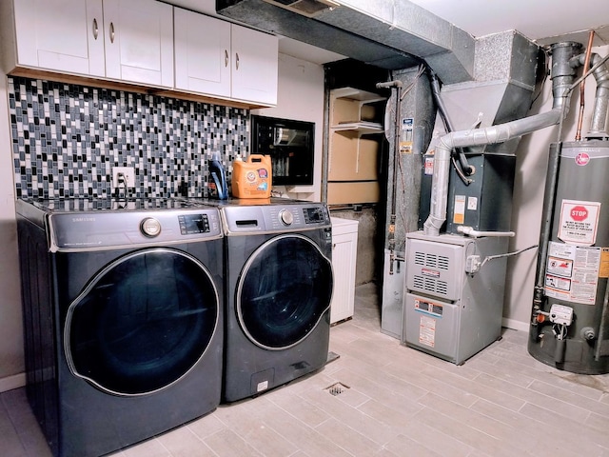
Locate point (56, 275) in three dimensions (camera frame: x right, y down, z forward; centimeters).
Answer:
(-93, 18, 148)

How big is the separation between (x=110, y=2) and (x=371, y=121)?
279 cm

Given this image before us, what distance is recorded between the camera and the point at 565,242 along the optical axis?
2.55 m

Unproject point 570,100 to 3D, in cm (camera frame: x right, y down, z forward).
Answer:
(189, -91, 280)

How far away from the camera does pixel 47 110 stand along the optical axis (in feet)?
7.06

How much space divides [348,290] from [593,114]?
2093 mm

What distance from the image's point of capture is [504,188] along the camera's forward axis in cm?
280

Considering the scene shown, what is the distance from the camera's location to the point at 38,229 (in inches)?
64.2

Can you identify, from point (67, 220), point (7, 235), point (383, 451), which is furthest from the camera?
point (7, 235)

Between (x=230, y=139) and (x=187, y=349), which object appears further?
(x=230, y=139)

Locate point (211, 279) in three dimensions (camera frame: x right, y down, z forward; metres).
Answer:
(-0.44, 0.24, 1.89)

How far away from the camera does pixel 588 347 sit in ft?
8.37

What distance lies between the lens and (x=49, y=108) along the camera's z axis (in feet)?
7.07

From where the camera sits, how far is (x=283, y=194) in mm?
3473

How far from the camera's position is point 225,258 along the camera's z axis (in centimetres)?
196

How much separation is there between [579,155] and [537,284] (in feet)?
2.88

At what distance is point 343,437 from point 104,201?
5.63ft

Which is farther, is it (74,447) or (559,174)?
(559,174)

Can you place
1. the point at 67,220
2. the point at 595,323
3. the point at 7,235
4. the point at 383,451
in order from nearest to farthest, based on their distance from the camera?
the point at 67,220 < the point at 383,451 < the point at 7,235 < the point at 595,323

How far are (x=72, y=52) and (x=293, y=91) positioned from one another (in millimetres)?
1857

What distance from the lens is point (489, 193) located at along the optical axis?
8.73 feet

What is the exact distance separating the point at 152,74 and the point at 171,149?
55 cm

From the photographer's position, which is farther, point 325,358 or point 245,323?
point 325,358
